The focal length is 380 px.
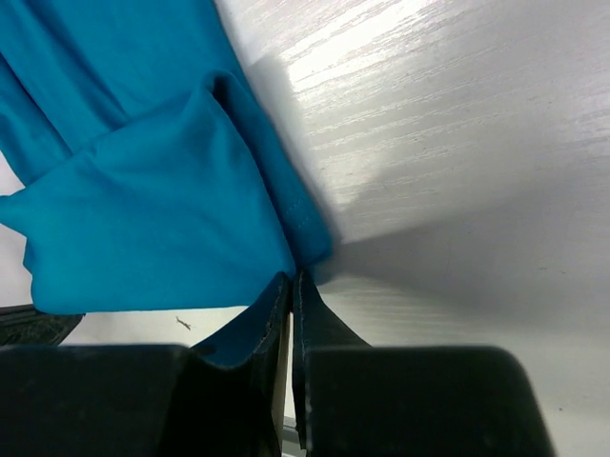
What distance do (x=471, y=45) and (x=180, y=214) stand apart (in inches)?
5.16

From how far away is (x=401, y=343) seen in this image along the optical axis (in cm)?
15.5

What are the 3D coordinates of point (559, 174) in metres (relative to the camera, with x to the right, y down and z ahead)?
(0.067, -0.015, 0.100)

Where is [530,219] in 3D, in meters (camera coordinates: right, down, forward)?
(0.065, -0.003, 0.108)

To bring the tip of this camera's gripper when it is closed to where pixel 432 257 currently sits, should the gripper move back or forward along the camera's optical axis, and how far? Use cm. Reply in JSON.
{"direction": "back", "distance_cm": 1.9}

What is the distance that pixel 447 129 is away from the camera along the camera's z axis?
108 mm

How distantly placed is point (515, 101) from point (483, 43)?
0.056 feet

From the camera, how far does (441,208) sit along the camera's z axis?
0.12 m

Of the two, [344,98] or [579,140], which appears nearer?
[579,140]

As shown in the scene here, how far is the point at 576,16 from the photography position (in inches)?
3.31

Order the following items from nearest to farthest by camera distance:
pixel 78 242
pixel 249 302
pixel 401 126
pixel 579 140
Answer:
pixel 579 140
pixel 401 126
pixel 249 302
pixel 78 242

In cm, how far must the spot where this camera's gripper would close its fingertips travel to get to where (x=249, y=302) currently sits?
3.6

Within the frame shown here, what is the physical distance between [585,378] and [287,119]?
132 mm

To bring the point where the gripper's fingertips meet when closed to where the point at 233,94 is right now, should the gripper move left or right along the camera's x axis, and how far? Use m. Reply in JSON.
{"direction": "left", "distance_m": 0.021}

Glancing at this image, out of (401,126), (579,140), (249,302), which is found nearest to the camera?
(579,140)

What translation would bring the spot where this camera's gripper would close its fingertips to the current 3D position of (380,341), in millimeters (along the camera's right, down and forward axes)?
(37, 28, 12)

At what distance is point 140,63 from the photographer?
14.9 cm

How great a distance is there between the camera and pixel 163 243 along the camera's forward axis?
0.600 ft

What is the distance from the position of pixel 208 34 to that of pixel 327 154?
0.192 feet

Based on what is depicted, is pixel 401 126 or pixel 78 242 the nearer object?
pixel 401 126

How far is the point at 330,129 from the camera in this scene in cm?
12.7

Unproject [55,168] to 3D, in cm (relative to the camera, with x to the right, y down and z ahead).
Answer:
(-13.1, -3.3, 19.5)

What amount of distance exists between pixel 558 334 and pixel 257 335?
0.10m

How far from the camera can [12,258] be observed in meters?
0.34

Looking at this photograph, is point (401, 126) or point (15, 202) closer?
point (401, 126)

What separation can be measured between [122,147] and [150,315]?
0.14 metres

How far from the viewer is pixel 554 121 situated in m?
0.10
